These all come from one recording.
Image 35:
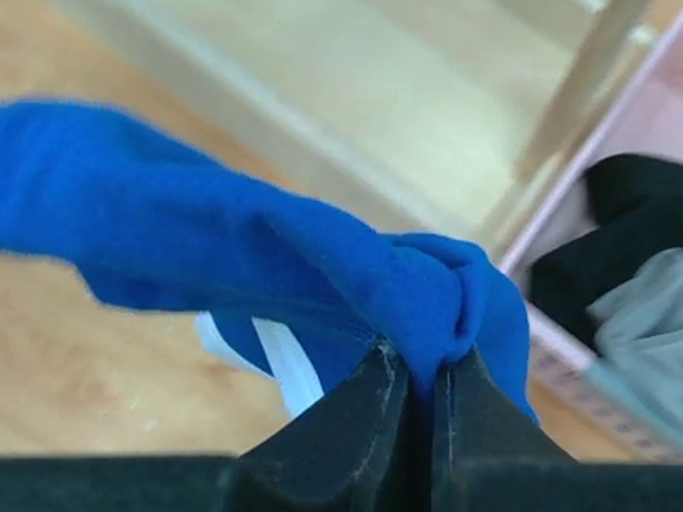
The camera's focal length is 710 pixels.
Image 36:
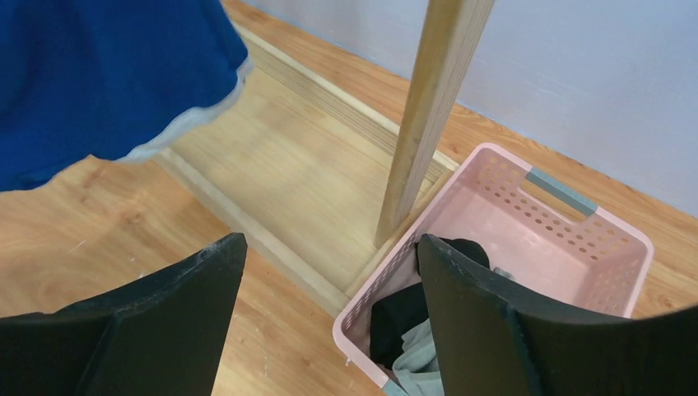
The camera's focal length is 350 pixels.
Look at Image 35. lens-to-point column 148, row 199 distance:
14.1 cm
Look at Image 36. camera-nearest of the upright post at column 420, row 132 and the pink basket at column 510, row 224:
the upright post
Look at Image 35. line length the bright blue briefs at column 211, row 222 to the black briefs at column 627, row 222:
32.4 cm
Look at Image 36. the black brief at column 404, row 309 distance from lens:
35.0 cm
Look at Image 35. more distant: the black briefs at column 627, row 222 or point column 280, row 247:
the black briefs at column 627, row 222
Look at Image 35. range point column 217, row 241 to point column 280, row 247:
1.2 cm
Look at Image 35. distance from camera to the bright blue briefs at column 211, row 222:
13.6 cm
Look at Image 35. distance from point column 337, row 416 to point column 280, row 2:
46.8 cm
